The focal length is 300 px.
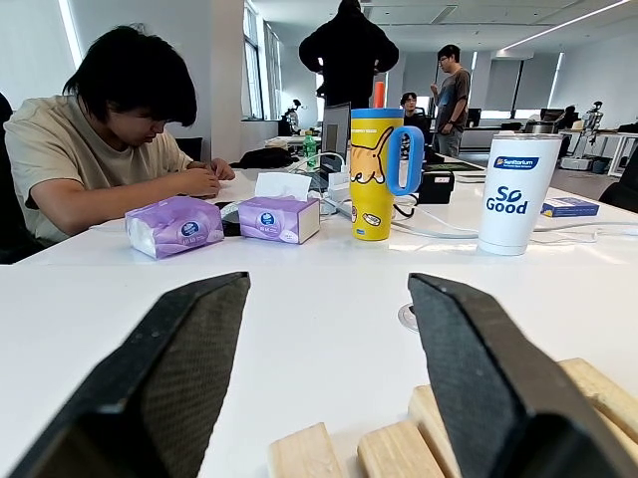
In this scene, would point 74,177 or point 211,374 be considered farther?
point 74,177

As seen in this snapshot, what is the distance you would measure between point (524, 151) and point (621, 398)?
1.064ft

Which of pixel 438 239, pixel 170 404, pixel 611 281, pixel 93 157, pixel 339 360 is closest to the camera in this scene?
pixel 170 404

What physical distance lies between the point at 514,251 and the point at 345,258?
25.8 cm

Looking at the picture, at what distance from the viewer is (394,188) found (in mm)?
475

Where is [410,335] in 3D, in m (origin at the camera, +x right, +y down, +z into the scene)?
(0.082, 0.073, 0.290)

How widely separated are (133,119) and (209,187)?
0.23m

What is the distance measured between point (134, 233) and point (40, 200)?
1.151 ft

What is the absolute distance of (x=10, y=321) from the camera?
1.030ft

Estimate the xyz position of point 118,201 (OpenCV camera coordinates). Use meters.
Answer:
(-0.452, -0.127, 0.661)

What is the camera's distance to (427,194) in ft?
2.46

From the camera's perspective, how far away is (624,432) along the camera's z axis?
17.4 cm

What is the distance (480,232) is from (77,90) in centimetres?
93.9

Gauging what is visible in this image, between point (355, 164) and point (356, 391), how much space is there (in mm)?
367

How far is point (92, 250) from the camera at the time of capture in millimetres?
496

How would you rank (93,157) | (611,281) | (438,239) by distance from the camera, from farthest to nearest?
1. (93,157)
2. (438,239)
3. (611,281)

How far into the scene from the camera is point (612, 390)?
0.20m

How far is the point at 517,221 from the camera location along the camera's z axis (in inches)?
17.34

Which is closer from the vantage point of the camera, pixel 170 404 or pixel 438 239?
pixel 170 404

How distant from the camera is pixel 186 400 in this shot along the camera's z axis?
6.3 cm

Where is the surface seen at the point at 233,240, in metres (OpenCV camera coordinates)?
(-0.164, -0.034, 0.539)

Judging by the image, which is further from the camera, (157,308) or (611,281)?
(611,281)

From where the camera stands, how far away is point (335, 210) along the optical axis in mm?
695
